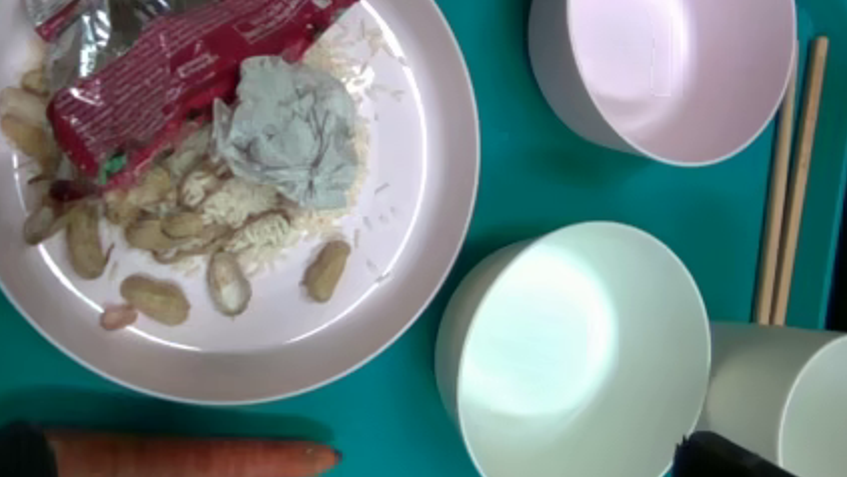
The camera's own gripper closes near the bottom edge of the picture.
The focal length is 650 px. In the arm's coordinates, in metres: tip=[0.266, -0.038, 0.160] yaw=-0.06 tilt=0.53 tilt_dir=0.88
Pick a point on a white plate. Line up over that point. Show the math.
White plate: at (257, 357)
Going straight down, the gripper lands at: (221, 300)
Error right in the picture ≈ 0.013 m
Error up in the picture ≈ -0.022 m
Picture right, in the arm's axes = (cos(yaw), sin(yaw)) = (cos(-0.06), sin(-0.06)) = (0.998, -0.060)
Picture up, in the arm's axes = (-sin(yaw), cos(yaw)) = (0.060, 0.998)
Move = error right × picture right + error up × picture up = 0.013 × (0.998, -0.060) + (-0.022) × (0.060, 0.998) = (0.012, -0.023) m
New position = tip + move = (0.266, -0.038) + (0.012, -0.023) = (0.278, -0.061) m
Distance to move = √(0.012² + (-0.023)²) = 0.026 m
Lined up to begin with (within 0.02 m)? 0.026 ≥ 0.02, so no
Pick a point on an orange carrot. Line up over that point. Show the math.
Orange carrot: at (119, 467)
Going straight down, the gripper lands at: (221, 300)
Error right in the picture ≈ -0.037 m
Error up in the picture ≈ -0.055 m
Picture right, in the arm's axes = (cos(yaw), sin(yaw)) = (cos(-0.06), sin(-0.06)) = (0.998, -0.060)
Picture up, in the arm's axes = (-sin(yaw), cos(yaw)) = (0.060, 0.998)
Move = error right × picture right + error up × picture up = -0.037 × (0.998, -0.060) + (-0.055) × (0.060, 0.998) = (-0.040, -0.053) m
New position = tip + move = (0.266, -0.038) + (-0.040, -0.053) = (0.226, -0.091) m
Distance to move = √((-0.040)² + (-0.053)²) = 0.066 m
Lined up to begin with (within 0.02 m)? 0.066 ≥ 0.02, so no
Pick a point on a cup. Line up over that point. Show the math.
Cup: at (831, 435)
Going straight down, the gripper lands at: (221, 300)
Error right in the picture ≈ 0.251 m
Error up in the picture ≈ -0.060 m
Picture right, in the arm's axes = (cos(yaw), sin(yaw)) = (cos(-0.06), sin(-0.06)) = (0.998, -0.060)
Picture up, in the arm's axes = (-sin(yaw), cos(yaw)) = (0.060, 0.998)
Move = error right × picture right + error up × picture up = 0.251 × (0.998, -0.060) + (-0.060) × (0.060, 0.998) = (0.247, -0.075) m
New position = tip + move = (0.266, -0.038) + (0.247, -0.075) = (0.513, -0.113) m
Distance to move = √(0.247² + (-0.075)²) = 0.258 m
Lined up to begin with (within 0.02 m)? 0.258 ≥ 0.02, so no
